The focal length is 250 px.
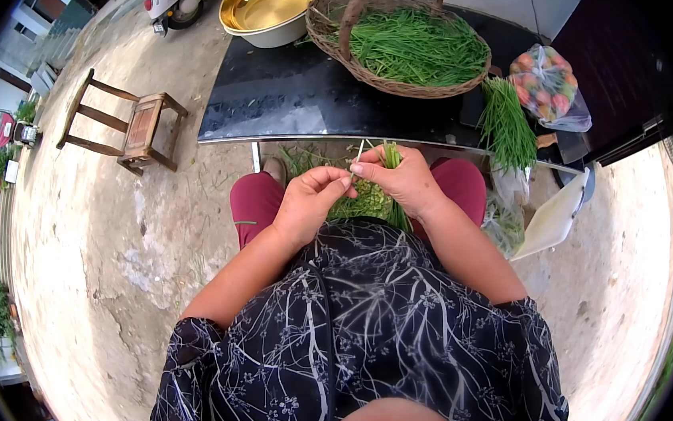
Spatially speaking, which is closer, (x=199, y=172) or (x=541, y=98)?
(x=541, y=98)

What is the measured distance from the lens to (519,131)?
467mm

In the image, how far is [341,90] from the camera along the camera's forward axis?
0.57 meters

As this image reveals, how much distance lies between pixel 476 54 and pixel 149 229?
162.0 centimetres

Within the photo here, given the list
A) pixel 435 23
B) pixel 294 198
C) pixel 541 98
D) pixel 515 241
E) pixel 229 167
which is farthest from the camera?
pixel 229 167

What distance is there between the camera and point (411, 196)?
0.28 meters

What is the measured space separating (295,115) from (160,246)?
3.624 ft

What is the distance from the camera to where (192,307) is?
28.0cm

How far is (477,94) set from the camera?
54.3 cm

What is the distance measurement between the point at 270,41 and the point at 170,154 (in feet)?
3.01

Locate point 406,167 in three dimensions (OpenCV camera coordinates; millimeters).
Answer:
(85, -52, 286)

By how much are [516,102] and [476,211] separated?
33.0 centimetres

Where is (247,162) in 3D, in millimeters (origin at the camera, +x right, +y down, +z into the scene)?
(-403, -219, 1050)

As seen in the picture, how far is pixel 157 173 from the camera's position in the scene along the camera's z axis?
3.639ft

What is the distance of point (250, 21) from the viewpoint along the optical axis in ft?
1.99

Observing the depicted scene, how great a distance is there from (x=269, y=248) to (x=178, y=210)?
3.649ft

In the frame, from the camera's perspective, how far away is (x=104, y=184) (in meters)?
1.10

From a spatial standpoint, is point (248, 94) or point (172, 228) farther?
point (172, 228)

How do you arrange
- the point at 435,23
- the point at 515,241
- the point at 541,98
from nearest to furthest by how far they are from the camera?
1. the point at 541,98
2. the point at 435,23
3. the point at 515,241

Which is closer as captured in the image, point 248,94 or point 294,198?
point 294,198

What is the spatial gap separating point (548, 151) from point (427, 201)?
56.8 centimetres

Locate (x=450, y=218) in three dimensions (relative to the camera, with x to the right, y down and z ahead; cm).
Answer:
(13.9, 1.0, 27.7)

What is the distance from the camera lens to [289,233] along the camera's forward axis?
29.9 centimetres
